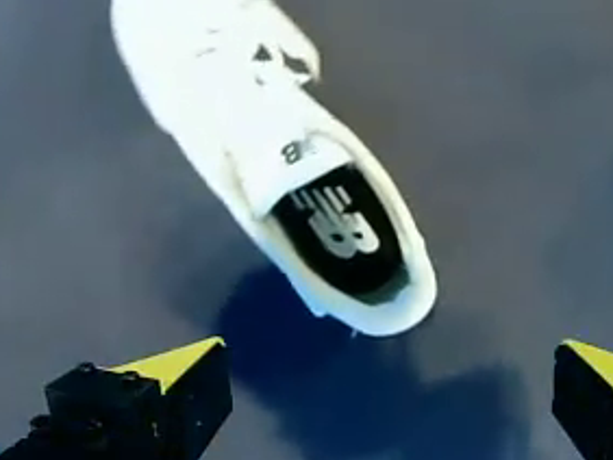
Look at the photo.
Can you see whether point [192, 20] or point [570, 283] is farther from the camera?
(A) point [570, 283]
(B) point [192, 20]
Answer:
(A) point [570, 283]
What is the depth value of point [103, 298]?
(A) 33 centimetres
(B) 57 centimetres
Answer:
(A) 33 centimetres
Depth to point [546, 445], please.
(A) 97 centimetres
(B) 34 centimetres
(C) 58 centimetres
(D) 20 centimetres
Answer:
(B) 34 centimetres
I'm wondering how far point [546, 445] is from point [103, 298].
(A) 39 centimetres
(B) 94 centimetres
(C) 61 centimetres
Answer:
(A) 39 centimetres
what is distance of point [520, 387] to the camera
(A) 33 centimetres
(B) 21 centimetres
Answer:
(A) 33 centimetres
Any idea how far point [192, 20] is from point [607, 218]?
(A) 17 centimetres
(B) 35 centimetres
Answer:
(B) 35 centimetres
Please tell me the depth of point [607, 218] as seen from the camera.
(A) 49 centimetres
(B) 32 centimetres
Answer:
(B) 32 centimetres
